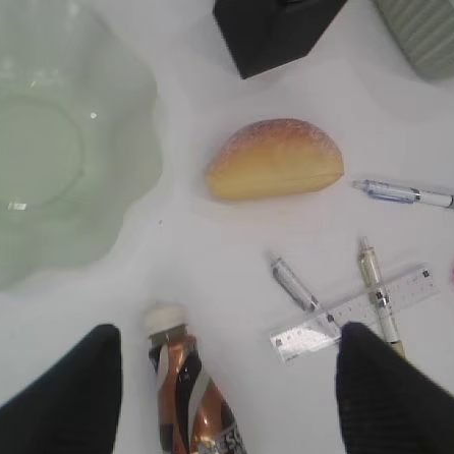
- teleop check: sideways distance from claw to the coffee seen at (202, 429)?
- left by 17mm
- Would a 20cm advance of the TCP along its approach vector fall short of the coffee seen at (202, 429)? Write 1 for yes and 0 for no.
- 0
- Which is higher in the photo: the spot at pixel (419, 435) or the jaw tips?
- the jaw tips
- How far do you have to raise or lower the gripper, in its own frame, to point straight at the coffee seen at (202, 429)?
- down by 181mm
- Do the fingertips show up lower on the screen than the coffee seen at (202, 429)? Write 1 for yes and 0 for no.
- 0
